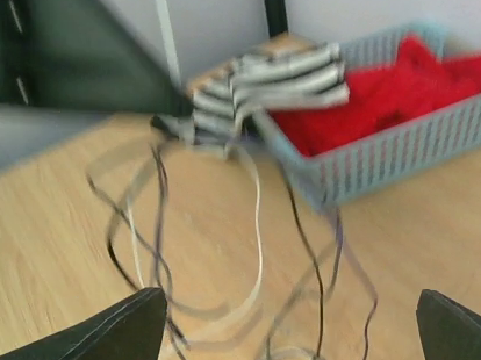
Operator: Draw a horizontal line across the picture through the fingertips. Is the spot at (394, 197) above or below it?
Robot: Above.
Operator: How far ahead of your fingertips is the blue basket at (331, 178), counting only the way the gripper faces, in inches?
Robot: Roughly 11.3 in.
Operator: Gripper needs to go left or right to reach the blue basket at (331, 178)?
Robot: Right.
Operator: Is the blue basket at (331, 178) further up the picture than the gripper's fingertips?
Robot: Yes.
